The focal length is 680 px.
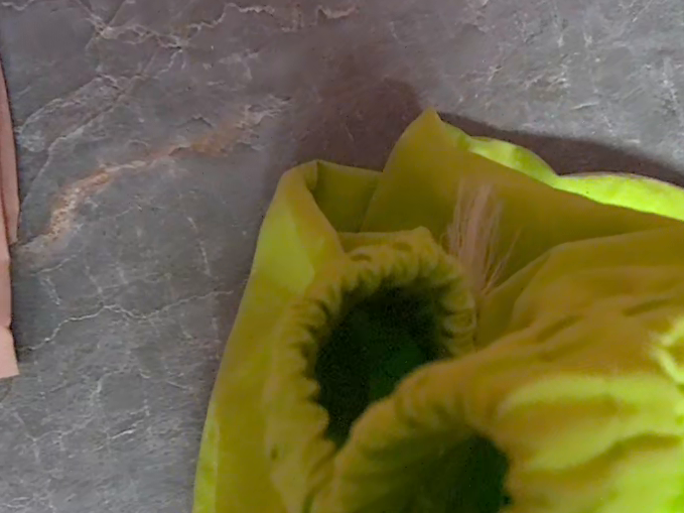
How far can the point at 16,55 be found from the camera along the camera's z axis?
0.285 metres

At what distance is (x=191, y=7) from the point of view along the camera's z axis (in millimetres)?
285

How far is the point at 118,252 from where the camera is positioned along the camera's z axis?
28.3cm

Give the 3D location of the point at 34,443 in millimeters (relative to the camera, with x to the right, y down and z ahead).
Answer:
(-116, 70, 282)

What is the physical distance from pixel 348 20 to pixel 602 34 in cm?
10.7

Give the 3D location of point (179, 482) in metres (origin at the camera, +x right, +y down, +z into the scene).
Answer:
(-0.063, 0.086, 0.281)

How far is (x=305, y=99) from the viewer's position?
0.284 meters

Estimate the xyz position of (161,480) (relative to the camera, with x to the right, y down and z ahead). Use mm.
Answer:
(-70, 85, 281)

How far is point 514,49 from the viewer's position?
28.4 centimetres

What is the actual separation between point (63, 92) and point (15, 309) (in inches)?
3.11

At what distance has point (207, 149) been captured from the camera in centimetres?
28.4

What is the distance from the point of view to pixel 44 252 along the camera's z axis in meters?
0.284

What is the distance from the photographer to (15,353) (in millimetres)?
283

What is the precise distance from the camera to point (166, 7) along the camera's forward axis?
0.286 meters

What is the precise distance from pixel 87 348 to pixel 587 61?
0.753 feet
